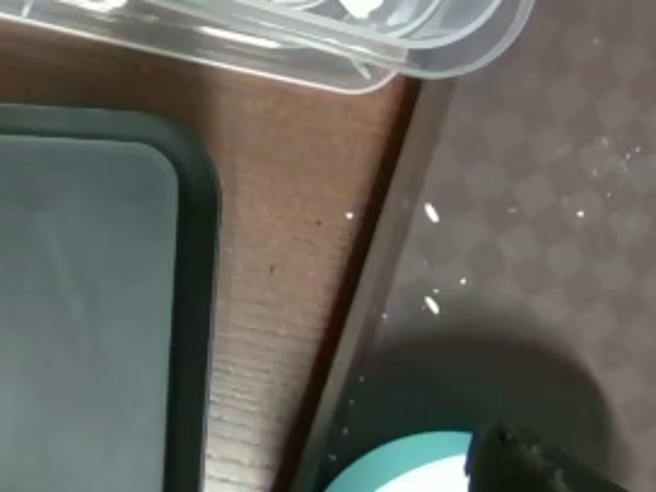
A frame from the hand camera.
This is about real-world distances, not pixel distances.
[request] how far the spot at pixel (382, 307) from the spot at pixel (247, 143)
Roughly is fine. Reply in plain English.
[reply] Estimated: 7 cm.
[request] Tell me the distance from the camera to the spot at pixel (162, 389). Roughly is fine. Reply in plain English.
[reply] Close to 26 cm.
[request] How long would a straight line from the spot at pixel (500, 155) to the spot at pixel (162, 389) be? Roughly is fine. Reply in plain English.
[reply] Around 14 cm.
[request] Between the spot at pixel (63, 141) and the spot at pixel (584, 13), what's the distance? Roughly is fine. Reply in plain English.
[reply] It comes to 18 cm.
